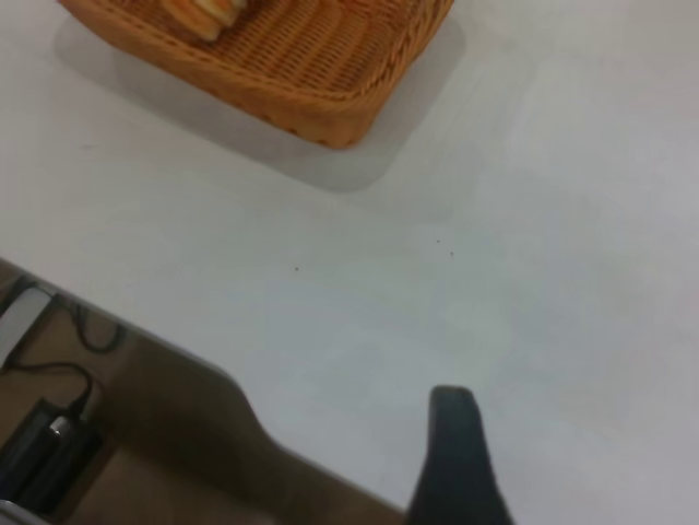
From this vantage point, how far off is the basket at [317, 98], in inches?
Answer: 16.1 inches
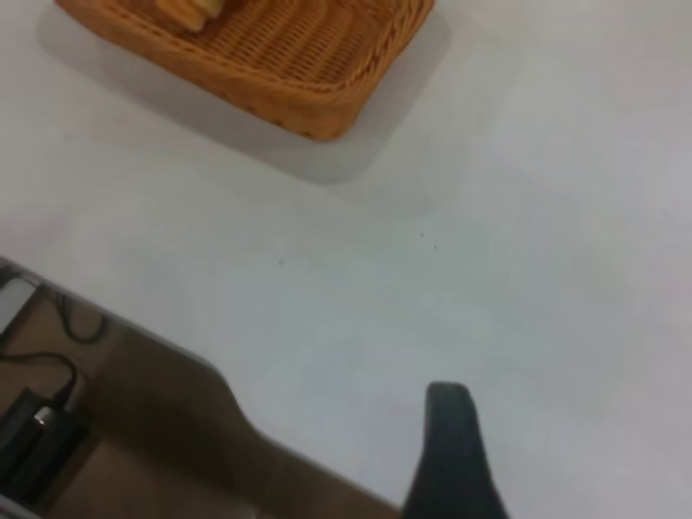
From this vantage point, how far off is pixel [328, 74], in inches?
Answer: 20.4 inches
